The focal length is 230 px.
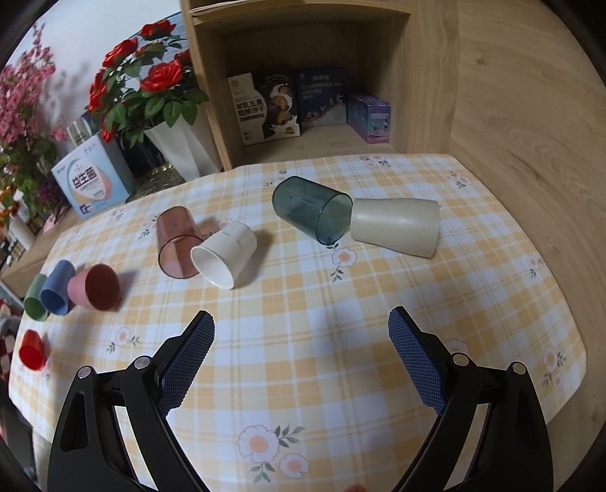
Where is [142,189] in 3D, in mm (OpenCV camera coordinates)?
(-463, -184, 566)

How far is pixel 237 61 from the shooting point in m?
0.527

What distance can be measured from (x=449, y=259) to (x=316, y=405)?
0.784 ft

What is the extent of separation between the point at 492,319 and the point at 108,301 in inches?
20.18

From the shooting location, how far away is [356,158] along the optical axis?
0.461 m

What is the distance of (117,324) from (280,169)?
40.7 cm

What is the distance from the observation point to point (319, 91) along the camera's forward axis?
584 mm

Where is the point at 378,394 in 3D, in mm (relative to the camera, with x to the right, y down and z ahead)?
(71, 129, 174)

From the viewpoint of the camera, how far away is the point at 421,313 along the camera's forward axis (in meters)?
0.222

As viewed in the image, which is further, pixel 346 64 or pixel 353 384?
pixel 346 64

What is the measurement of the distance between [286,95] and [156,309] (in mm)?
585

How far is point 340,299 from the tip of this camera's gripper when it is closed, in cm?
12.6

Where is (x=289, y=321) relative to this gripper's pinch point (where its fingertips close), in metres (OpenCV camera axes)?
(-0.012, 0.037, 0.109)

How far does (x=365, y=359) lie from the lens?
19.9 centimetres

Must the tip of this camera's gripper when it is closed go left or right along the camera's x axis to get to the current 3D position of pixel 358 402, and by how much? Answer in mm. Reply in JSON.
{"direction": "right", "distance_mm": 52}

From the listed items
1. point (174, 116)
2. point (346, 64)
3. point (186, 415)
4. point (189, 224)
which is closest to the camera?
point (186, 415)

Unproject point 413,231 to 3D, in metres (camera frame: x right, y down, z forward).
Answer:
(0.128, -0.022, 0.239)

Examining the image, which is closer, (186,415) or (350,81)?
(186,415)

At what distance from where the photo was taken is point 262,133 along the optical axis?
1.989 ft

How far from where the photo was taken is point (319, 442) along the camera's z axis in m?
0.152

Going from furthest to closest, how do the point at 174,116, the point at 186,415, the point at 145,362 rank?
the point at 174,116 → the point at 186,415 → the point at 145,362

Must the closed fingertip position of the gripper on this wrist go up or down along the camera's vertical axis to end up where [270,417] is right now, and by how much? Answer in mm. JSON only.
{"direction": "down", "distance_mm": 114}

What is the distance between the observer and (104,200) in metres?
0.532

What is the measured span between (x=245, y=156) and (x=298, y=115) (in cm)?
20.1

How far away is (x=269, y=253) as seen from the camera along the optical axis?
30.6 cm

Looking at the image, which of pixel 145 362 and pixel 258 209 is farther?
pixel 258 209

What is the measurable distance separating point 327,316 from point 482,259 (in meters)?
0.234
